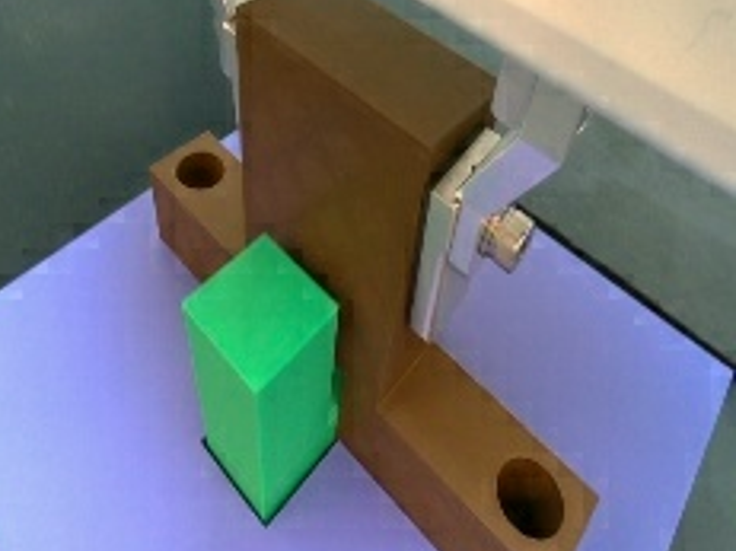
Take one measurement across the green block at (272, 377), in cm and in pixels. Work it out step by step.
Real size ≈ 4.0 cm
Edges: (197, 391), (332, 366)
Size in the image = √((332 − 197)² + (391 − 366)²) = 137 px
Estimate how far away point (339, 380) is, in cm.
15.8
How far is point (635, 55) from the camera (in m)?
0.06
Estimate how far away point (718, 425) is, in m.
0.25
